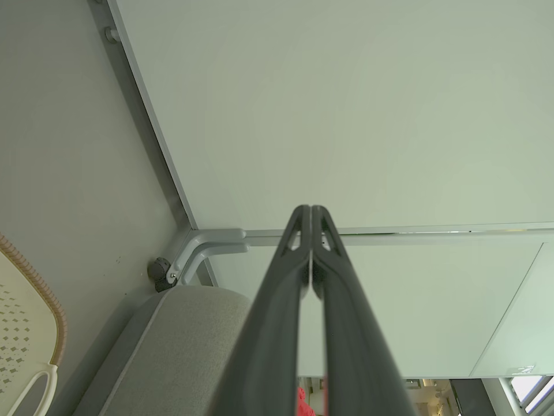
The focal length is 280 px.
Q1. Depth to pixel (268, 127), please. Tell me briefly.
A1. Pixel (268, 127) has a depth from the camera of 0.721 m.

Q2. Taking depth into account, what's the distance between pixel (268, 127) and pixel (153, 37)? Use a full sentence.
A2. The segment joining pixel (268, 127) and pixel (153, 37) has a length of 0.319 m.

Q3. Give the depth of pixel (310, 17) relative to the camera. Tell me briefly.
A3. The camera's distance to pixel (310, 17) comes out to 0.561 m.

